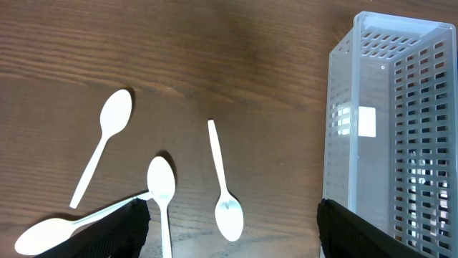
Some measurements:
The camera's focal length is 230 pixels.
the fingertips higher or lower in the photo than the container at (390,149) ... Lower
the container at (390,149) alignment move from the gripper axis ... Right 24.3 cm and down 10.9 cm
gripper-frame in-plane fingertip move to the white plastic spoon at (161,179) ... Left 9.3 cm and down 12.5 cm
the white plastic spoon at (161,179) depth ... 31.1 cm
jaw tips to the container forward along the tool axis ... 23.2 cm
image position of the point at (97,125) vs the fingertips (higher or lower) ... Higher
